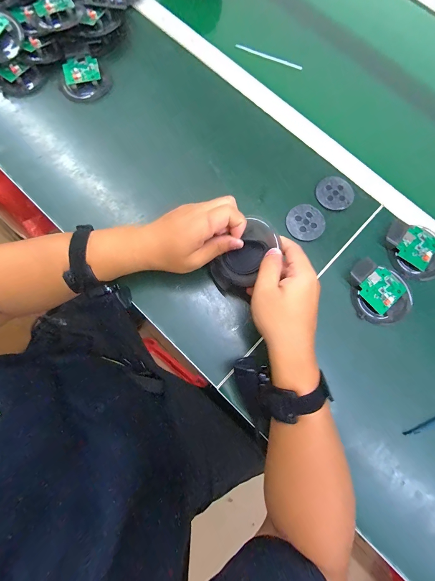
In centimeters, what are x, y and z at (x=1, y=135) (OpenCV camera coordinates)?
(-36.5, -26.2, 42.9)

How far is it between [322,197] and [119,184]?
34.1 centimetres

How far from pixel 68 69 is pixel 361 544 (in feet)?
6.050

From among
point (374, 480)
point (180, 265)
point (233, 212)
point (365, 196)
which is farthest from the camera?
point (365, 196)

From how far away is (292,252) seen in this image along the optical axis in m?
0.296

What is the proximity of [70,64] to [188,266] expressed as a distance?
45.4 centimetres

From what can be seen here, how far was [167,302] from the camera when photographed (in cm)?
38.6

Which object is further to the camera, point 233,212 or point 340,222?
point 340,222

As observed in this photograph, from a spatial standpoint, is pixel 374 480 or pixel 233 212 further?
pixel 374 480

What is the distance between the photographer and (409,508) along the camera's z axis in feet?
1.135

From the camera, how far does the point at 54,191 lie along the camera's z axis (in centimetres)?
41.5

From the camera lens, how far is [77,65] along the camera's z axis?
453 millimetres

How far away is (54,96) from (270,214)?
44.2 centimetres

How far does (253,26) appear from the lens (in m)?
0.571

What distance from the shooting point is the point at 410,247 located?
1.284 ft

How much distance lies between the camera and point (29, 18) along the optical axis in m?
0.431

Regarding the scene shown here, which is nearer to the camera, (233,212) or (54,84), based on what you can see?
(233,212)

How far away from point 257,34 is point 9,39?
49.3cm

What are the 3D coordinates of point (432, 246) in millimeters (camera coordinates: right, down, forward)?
(331, -67, 390)

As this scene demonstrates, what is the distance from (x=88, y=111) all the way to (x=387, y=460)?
742 millimetres

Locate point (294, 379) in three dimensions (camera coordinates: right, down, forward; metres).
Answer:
(0.079, 0.091, 0.261)

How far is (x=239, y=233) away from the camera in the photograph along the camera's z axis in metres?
0.303

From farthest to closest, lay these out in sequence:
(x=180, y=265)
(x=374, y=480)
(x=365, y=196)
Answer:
1. (x=365, y=196)
2. (x=374, y=480)
3. (x=180, y=265)
